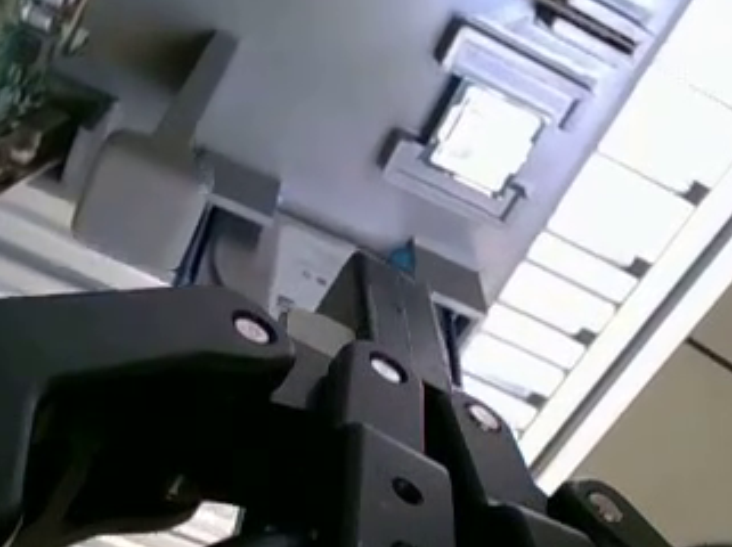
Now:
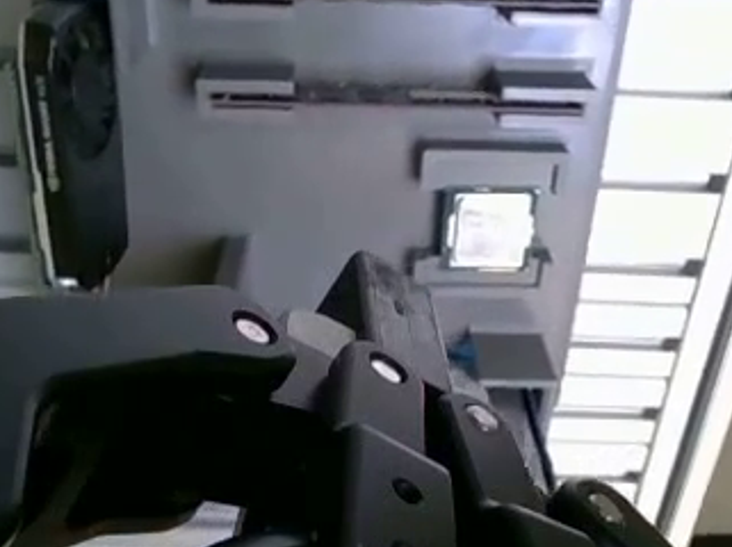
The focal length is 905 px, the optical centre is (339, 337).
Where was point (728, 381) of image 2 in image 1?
[619, 395]
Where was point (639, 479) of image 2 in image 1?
hidden
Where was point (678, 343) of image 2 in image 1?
[593, 338]
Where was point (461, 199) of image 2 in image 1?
[473, 94]
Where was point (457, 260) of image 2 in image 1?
[439, 157]
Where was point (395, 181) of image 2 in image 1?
[417, 48]
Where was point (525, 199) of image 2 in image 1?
[533, 122]
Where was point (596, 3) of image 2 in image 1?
out of view
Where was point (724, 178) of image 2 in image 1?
[705, 190]
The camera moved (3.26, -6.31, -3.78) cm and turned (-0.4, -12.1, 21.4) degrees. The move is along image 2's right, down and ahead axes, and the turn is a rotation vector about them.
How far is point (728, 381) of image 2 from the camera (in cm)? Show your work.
Match in image 1: (619, 395)
Lens distortion: small
Corrected for the turn = (619, 395) rotated by (0.4, 12.1, -21.4) degrees = (843, 240)
Parallax in y = 240 - 381 = -141 px
Pixels from centre = 240 - 337 = -97 px
Depth = (focal length * move down - pixels from centre * move ahead) / parallax = (905 * (-6.31) - (-97) * (-3.78)) / (-141) = (-5710.55 - 366.66) / (-141) = -6077.21 / (-141) = 43.1 cm
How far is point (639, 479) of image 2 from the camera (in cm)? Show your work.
Match in image 1: hidden, so can't triangulate
Estimated depth ~ 45.8 cm
